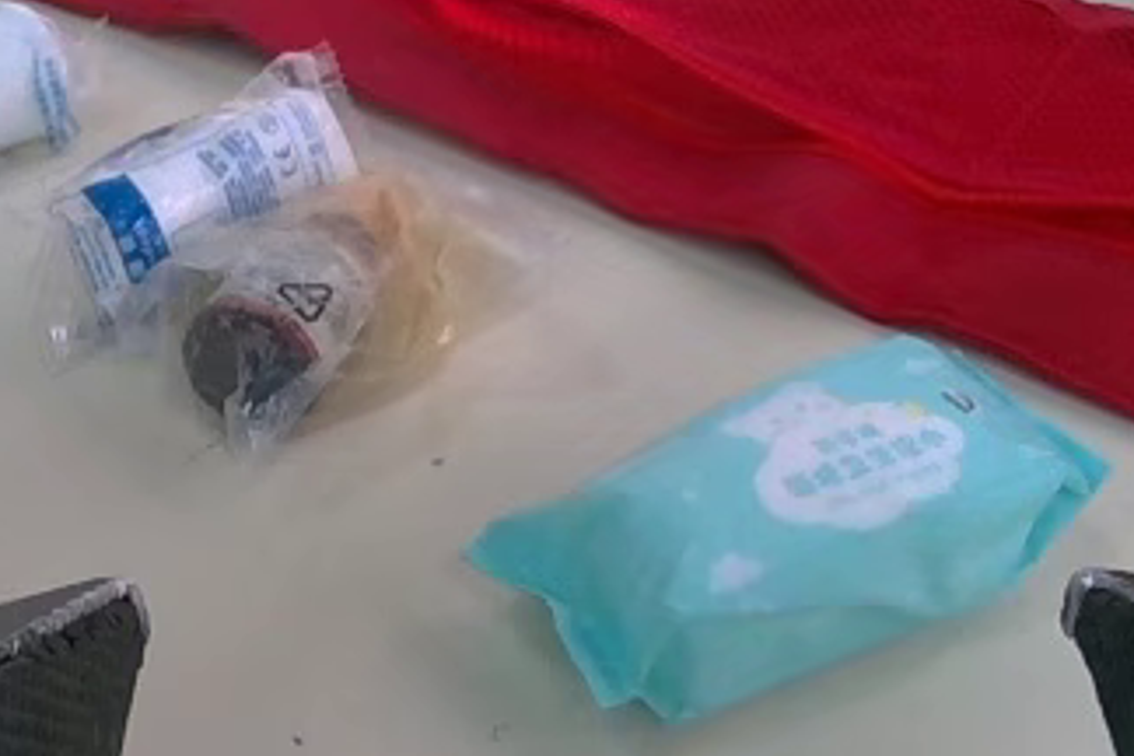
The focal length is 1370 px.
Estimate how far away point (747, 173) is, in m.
0.311
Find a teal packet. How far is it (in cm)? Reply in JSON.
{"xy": [873, 495], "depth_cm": 22.0}
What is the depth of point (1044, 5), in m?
0.379
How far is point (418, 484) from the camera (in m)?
0.251
